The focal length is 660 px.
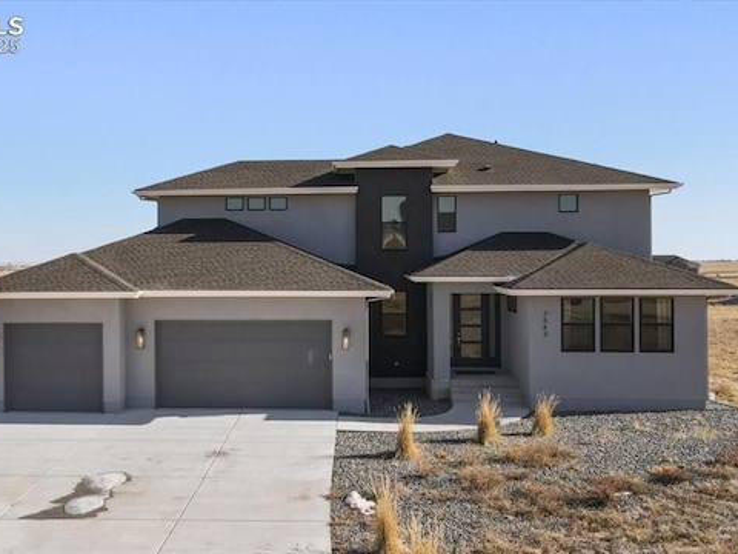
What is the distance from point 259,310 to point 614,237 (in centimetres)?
1046

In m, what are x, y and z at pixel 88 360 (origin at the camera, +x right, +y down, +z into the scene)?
(-6.53, 1.95, 14.98)

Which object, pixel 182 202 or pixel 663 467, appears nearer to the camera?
pixel 663 467

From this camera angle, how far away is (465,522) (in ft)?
29.2

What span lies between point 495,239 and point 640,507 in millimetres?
10529

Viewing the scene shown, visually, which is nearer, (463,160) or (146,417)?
(146,417)

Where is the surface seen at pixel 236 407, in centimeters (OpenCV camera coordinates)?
(-316, 308, 1553)

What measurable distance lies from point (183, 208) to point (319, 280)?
21.0ft

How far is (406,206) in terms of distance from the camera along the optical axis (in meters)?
18.7

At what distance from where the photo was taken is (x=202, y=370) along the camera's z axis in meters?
15.6

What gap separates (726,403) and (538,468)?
7853mm

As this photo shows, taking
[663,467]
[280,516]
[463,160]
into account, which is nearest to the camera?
[280,516]

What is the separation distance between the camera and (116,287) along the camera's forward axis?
14527 millimetres

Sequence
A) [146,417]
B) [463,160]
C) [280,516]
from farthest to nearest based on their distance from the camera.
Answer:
[463,160]
[146,417]
[280,516]

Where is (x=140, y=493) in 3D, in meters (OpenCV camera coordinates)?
(-3.51, 3.33, 9.97)

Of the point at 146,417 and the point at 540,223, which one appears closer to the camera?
the point at 146,417

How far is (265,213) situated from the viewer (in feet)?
63.7

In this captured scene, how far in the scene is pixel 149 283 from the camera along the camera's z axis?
15284 mm

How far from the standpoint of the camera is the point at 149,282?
15.4 m

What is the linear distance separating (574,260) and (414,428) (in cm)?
598

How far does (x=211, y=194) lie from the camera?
756 inches

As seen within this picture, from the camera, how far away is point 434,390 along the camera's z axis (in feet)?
56.0

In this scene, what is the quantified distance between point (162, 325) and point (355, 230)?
625cm
